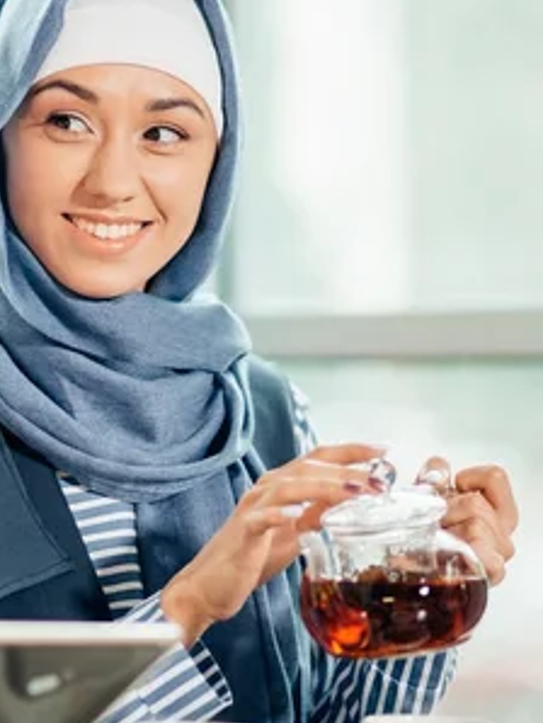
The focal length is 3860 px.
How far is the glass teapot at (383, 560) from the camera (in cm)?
226.0
